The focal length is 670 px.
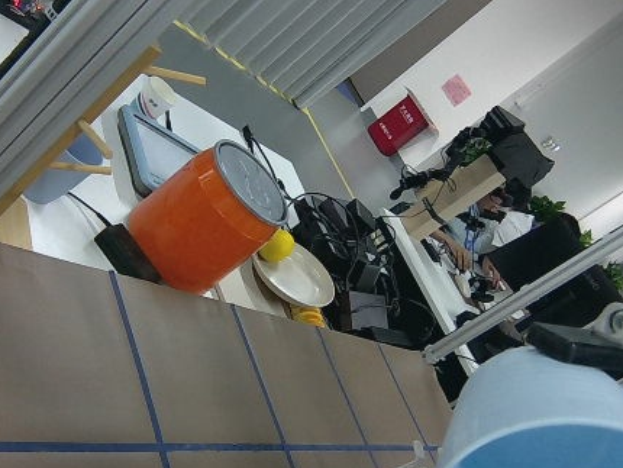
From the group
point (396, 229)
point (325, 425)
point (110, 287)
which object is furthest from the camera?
point (396, 229)

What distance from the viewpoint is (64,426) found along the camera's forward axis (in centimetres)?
64.6

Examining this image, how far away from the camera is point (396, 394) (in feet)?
4.347

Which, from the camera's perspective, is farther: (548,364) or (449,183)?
(449,183)

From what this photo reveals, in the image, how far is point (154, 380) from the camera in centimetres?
78.8

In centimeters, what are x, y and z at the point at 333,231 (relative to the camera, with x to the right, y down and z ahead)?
(5.0, -0.6, 150.3)

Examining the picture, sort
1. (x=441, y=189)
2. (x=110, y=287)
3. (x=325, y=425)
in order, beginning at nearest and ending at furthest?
(x=110, y=287)
(x=325, y=425)
(x=441, y=189)

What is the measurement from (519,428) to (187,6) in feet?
1.509

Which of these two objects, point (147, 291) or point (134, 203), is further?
point (134, 203)

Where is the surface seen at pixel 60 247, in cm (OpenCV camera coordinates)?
(-33.5, 1.7, 88.5)

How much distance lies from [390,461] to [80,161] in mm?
709

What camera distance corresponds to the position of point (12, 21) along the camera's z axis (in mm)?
1160

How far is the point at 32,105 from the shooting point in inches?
22.28

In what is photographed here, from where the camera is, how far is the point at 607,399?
0.185 m

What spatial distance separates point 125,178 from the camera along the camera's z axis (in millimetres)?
1122

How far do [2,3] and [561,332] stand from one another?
1179mm

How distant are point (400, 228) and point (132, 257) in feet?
4.699

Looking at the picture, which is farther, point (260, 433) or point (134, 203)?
point (134, 203)

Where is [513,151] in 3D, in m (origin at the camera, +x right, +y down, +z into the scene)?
(0.675, -0.276, 2.262)

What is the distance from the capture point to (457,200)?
233.1 cm

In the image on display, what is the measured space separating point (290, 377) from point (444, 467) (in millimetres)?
878

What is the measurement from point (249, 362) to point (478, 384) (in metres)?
0.784

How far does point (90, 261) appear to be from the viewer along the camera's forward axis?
0.922 meters
